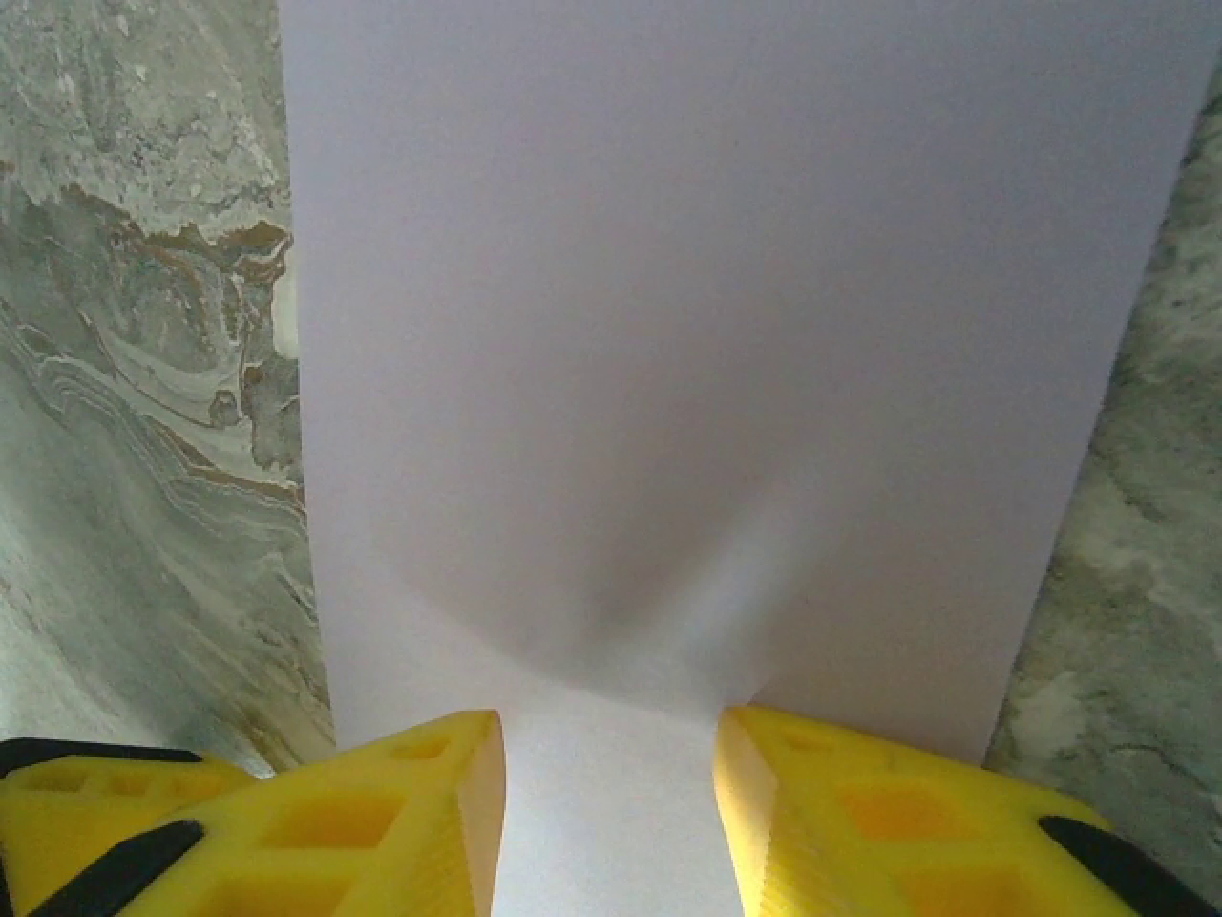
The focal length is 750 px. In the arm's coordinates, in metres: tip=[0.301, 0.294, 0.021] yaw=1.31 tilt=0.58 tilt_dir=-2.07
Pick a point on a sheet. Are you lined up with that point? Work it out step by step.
Sheet: pixel (726, 344)
Going straight down, the gripper lands at: (646, 716)
Offset right in the image ≈ 0.010 m
Offset up in the image ≈ 0.050 m
Image right, in the arm's axes = (cos(yaw), sin(yaw)) = (cos(1.31), sin(1.31)) = (0.258, 0.966)
Image up, in the arm's axes = (-sin(yaw), cos(yaw)) = (-0.966, 0.258)
Move = offset right · image right + offset up · image up = 0.010 · (0.258, 0.966) + 0.050 · (-0.966, 0.258) = (-0.046, 0.023) m
Target = tip + move = (0.301, 0.294) + (-0.046, 0.023) = (0.255, 0.317) m
Distance to move = √((-0.046)² + 0.023²) = 0.051 m
Lined up (within 0.02 m)? 0.051 ≥ 0.02, so no
